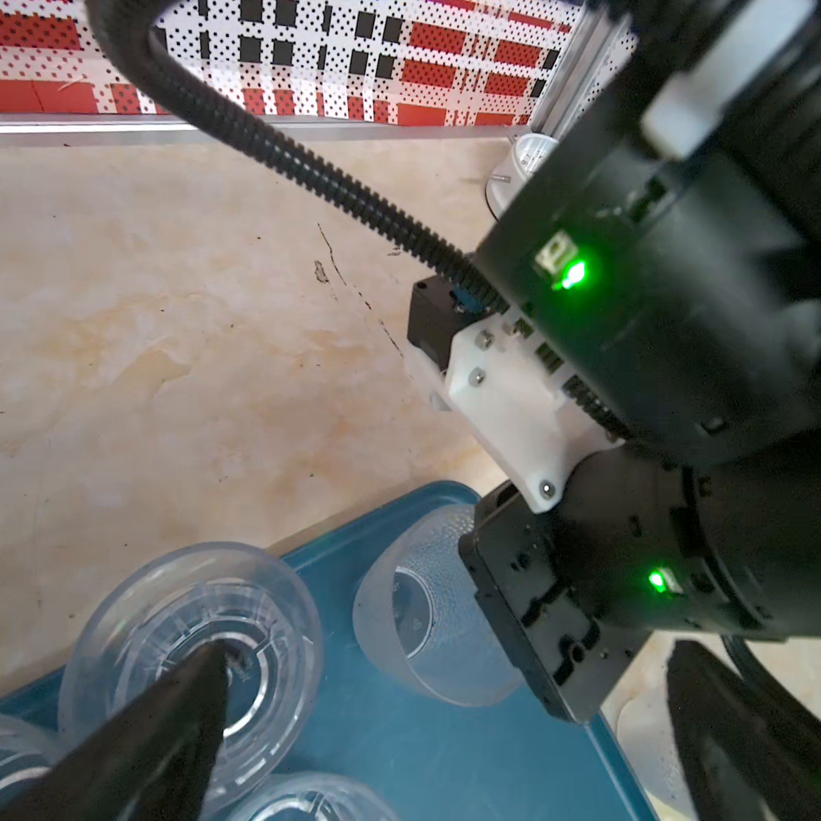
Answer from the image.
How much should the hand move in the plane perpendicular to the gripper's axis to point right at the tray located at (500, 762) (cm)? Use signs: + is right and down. 3.2, 21.0
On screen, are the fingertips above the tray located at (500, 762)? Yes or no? yes
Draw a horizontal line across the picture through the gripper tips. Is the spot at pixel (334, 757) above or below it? below
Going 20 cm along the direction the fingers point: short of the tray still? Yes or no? no
